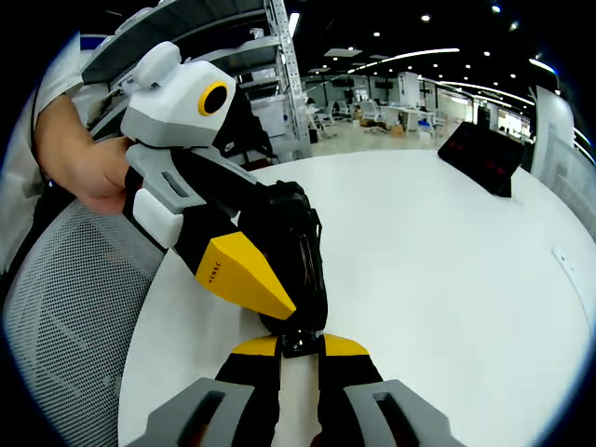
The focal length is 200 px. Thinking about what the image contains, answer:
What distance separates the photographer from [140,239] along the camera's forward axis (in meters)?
0.221

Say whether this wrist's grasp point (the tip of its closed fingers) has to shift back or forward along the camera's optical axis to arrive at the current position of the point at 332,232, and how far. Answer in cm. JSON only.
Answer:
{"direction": "forward", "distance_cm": 8.3}

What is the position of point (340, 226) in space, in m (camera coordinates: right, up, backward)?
(0.044, 0.012, -0.214)

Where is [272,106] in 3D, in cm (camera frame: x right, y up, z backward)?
(-14.0, 65.7, -82.7)

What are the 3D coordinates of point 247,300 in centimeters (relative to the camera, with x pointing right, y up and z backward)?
(-2.6, -3.1, -9.2)

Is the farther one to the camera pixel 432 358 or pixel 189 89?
pixel 432 358

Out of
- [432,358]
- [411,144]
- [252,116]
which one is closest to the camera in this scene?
[432,358]

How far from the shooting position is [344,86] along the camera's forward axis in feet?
13.461

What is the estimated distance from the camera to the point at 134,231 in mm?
216

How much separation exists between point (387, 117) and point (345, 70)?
2.297 m

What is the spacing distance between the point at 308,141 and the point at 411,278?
0.782m

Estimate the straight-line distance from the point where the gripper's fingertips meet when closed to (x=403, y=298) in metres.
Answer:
0.081

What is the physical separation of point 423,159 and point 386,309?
385 mm

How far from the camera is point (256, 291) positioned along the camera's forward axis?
3.57 inches

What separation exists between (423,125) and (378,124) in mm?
978

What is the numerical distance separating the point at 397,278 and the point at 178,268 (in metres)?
0.239

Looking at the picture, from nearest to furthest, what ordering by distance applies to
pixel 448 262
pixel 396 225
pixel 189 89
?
pixel 189 89 → pixel 448 262 → pixel 396 225

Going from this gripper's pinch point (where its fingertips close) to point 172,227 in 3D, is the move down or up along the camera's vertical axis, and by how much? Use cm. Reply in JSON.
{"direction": "up", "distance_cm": 6.6}

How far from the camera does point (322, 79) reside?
4.000m

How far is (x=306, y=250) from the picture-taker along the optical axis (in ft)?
0.376

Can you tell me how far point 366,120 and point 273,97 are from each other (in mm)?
3552

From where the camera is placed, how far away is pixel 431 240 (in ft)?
0.582

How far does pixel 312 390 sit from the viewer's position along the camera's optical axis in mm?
98

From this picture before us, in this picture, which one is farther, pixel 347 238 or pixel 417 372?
pixel 347 238

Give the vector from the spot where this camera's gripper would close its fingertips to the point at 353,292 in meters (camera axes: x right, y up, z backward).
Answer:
(0.039, 0.017, -0.025)

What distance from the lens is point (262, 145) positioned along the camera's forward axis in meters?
0.823

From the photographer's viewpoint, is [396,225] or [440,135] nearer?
[396,225]
